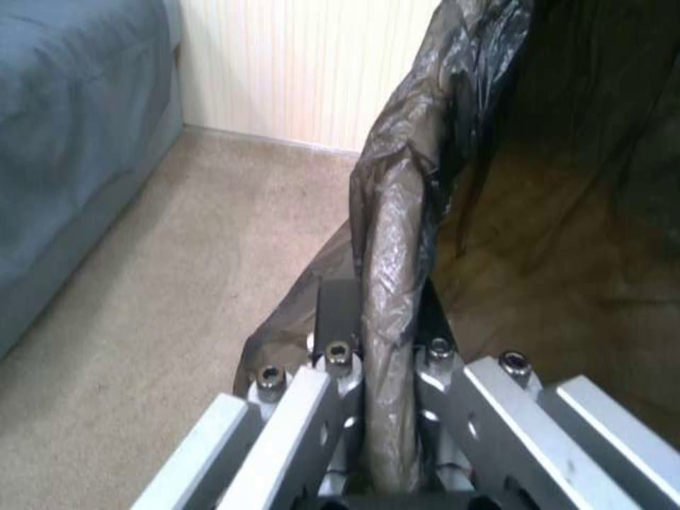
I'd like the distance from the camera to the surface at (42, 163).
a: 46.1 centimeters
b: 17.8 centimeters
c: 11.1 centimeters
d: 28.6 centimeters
a
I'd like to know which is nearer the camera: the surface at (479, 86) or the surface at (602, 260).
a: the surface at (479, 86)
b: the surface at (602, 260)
a
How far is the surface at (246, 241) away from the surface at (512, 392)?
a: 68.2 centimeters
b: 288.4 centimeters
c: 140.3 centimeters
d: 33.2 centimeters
a
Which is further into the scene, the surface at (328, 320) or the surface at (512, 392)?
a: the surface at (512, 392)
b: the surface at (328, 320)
b
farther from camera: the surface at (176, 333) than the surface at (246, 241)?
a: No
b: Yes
a
